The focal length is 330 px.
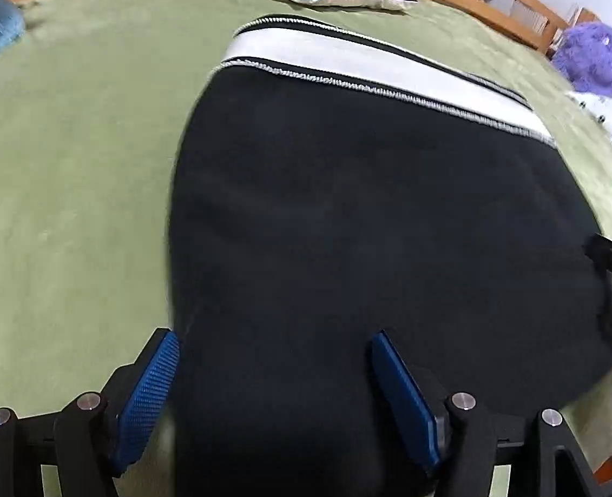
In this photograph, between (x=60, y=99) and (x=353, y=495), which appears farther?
(x=60, y=99)

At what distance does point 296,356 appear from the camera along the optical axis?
4.24 inches

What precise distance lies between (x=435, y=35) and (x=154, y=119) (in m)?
0.646

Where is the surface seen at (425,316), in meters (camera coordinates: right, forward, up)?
(0.048, 0.126, -0.027)

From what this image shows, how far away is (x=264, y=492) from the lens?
82 millimetres

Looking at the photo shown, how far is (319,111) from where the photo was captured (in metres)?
0.173

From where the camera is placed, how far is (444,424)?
6.8cm

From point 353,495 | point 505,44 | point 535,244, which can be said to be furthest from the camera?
point 505,44

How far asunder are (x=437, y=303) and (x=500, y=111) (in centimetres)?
20.2

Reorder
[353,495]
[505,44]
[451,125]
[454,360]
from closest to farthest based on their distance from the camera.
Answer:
[353,495], [454,360], [451,125], [505,44]

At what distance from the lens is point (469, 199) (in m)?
0.169

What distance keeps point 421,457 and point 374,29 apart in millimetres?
594

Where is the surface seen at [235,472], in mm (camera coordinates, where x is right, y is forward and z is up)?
(-20, 85, -70)

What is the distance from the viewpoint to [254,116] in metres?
0.164

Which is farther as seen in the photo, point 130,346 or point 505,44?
point 505,44

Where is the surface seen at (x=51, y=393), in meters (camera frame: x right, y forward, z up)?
(-0.107, 0.102, -0.063)

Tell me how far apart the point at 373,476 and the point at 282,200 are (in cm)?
11.4

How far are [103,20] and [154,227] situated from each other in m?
0.451

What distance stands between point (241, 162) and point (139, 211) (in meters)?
0.066

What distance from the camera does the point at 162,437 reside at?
0.105m

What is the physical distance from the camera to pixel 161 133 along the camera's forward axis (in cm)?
20.9

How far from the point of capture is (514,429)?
0.214ft

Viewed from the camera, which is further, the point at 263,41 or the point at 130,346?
the point at 263,41
